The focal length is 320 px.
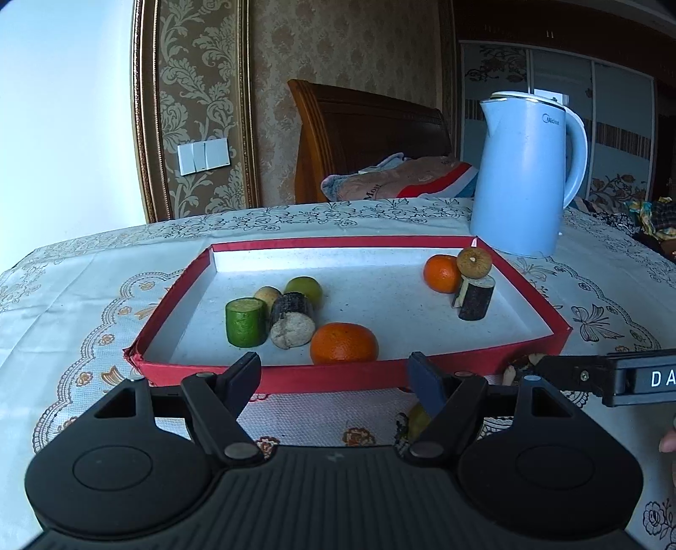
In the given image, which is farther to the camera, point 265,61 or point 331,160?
point 331,160

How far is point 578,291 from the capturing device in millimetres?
296

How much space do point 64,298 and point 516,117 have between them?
2.090 ft

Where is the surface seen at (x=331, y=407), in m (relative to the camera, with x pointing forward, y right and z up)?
(0.187, -0.002, -0.078)

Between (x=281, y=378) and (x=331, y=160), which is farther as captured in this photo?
(x=331, y=160)

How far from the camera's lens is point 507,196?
1.237 feet

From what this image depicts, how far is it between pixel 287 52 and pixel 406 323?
119.8 centimetres

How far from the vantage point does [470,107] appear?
9.624 ft

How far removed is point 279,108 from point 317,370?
1.139m

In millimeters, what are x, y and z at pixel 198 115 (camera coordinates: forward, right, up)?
(763, -391, 478)

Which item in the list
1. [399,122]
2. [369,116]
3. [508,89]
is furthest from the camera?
[508,89]

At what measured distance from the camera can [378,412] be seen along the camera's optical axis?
7.20 inches

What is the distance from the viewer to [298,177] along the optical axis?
119.6cm

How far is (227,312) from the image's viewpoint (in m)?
0.231

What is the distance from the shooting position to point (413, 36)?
1727 mm

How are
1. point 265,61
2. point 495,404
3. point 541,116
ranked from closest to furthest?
1. point 495,404
2. point 541,116
3. point 265,61

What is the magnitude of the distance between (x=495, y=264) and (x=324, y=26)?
1381 mm

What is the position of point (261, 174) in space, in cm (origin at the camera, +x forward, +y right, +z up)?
(108.6, -26.4, 38.9)

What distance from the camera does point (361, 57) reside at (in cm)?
134.9

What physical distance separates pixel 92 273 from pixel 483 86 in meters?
3.782

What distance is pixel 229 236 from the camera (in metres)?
0.449

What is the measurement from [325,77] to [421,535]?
1.498 metres

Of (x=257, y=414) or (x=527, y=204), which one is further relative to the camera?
(x=527, y=204)
